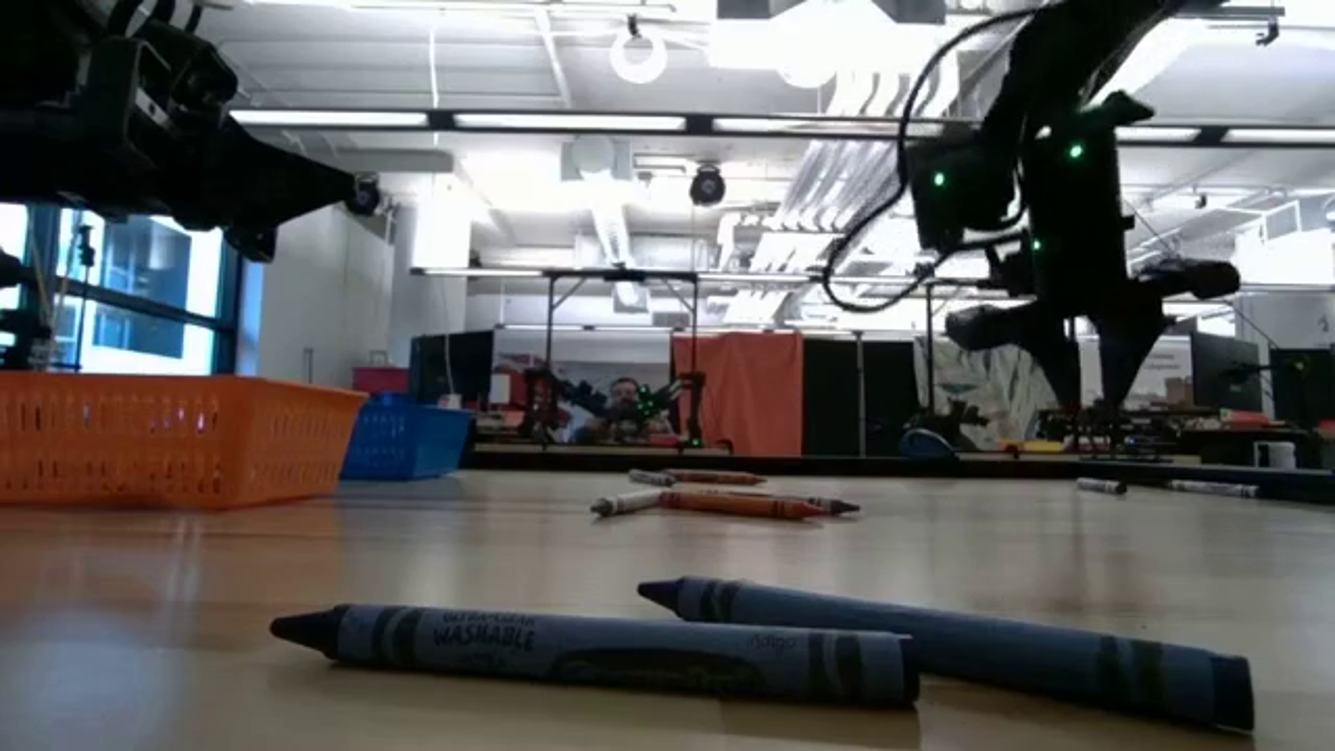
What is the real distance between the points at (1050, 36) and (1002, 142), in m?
0.073
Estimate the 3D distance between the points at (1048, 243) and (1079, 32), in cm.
13.2
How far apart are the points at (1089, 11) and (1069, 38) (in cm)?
3.0
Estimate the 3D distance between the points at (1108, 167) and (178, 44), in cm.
57.1
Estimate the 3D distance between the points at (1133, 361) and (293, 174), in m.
0.563
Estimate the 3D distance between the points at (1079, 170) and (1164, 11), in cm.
12.4
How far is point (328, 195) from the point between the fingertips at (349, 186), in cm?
1.4
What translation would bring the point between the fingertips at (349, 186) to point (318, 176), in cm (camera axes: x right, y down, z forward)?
-1.4, -0.3, -1.1
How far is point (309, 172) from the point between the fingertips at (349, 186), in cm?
2.3
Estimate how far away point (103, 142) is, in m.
0.314
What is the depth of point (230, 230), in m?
0.458
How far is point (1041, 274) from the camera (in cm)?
47.8
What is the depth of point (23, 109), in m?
0.373
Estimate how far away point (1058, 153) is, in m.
0.441
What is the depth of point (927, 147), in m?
0.492
